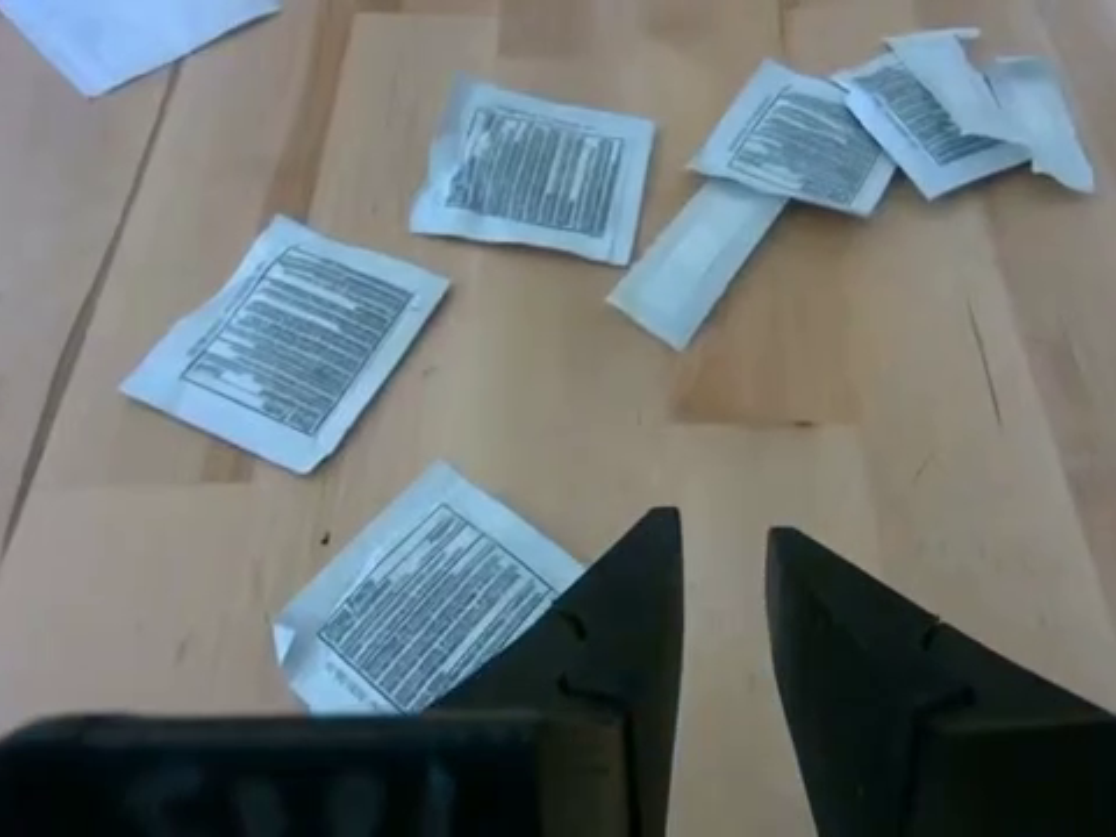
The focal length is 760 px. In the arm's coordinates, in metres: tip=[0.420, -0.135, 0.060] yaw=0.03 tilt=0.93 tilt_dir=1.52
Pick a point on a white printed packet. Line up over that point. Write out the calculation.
White printed packet: at (266, 370)
Spot straight below the gripper: (685, 642)
Offset right in the image ~ -0.091 m
Offset up in the image ~ 0.057 m
Image right, in the arm's axes = (cos(yaw), sin(yaw)) = (cos(0.03), sin(0.03)) = (1.000, 0.030)
Image up, in the arm's axes = (-sin(yaw), cos(yaw)) = (-0.030, 1.000)
Move = offset right * image right + offset up * image up = -0.091 * (1.000, 0.030) + 0.057 * (-0.030, 1.000) = (-0.093, 0.054) m
New position = tip + move = (0.420, -0.135) + (-0.093, 0.054) = (0.327, -0.081) m
Length of the move = sqrt((-0.093)**2 + 0.054**2) = 0.108 m
Lined up before moving (within 0.02 m)? 0.108 >= 0.02, so no
